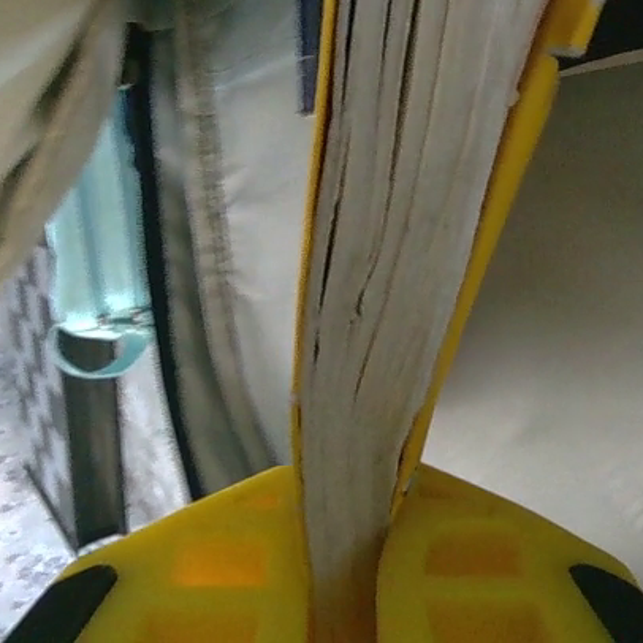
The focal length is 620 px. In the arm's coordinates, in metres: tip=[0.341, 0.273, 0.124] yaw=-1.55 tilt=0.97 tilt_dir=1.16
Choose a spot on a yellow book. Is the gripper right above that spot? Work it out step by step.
Yellow book: pixel (415, 200)
Spot straight below the gripper: (620, 393)
Offset right in the picture ~ 0.029 m, ignoring height (the point only appears left of the landing spot because of the viewpoint)
Offset up in the picture ~ 0.044 m
Picture right, in the arm's axes = (cos(yaw), sin(yaw)) = (cos(-1.55), sin(-1.55)) = (0.021, -1.000)
Picture up, in the arm's axes = (-sin(yaw), cos(yaw)) = (1.000, 0.021)
Move = offset right * picture right + offset up * picture up = 0.029 * (0.021, -1.000) + 0.044 * (1.000, 0.021) = (0.045, -0.028) m
Target = tip + move = (0.341, 0.273) + (0.045, -0.028) = (0.386, 0.245) m
Length of the move = sqrt(0.045**2 + (-0.028)**2) = 0.053 m
Lined up (within 0.02 m)? 0.053 >= 0.02, so no
